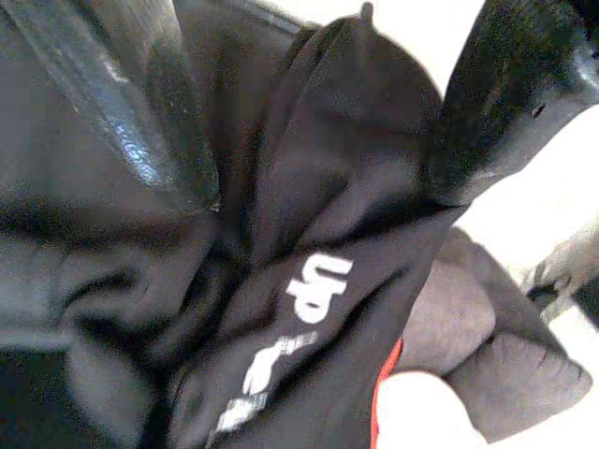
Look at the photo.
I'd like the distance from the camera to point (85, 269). About 101mm from the camera.
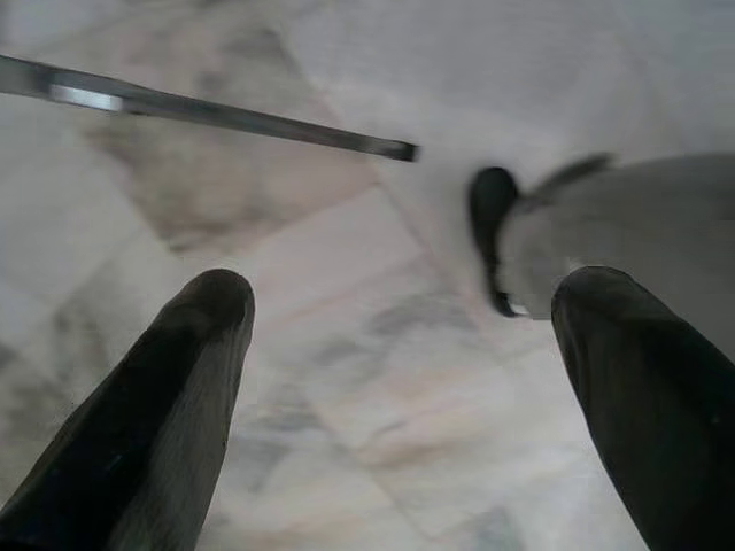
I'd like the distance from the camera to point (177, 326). About 73mm from the camera.
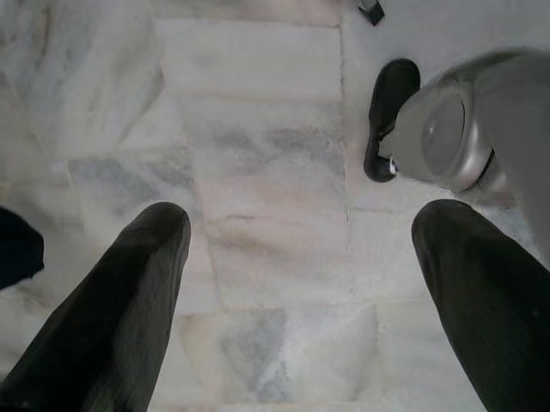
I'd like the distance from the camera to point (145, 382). About 71mm from the camera.
